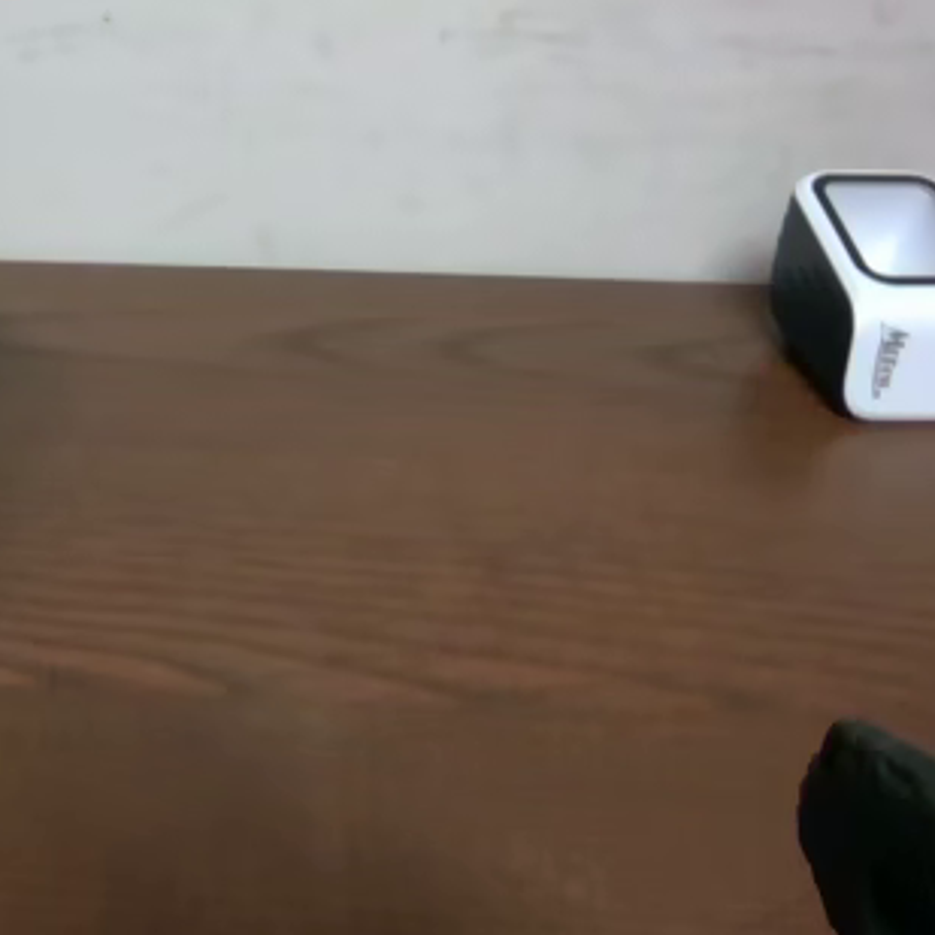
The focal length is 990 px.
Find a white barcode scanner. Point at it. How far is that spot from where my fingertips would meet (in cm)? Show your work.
Where the fingertips would meet: pixel (316, 769), depth ≈ 9.5 cm
White barcode scanner: pixel (906, 319), depth ≈ 44.8 cm
Forward = object depth - fingertip depth = 44.8 - 9.5 = 35.3 cm
Right of the fingertips ≈ 26.7 cm
Down from the fingertips ≈ -8.0 cm
Distance = sqrt(forward^2 + right^2 + down^2) = sqrt(35.3^2 + 26.7^2 + (-8.0)^2) = 45.0 cm
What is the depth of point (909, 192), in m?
0.49
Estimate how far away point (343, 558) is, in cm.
37.9
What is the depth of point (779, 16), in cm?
52.7
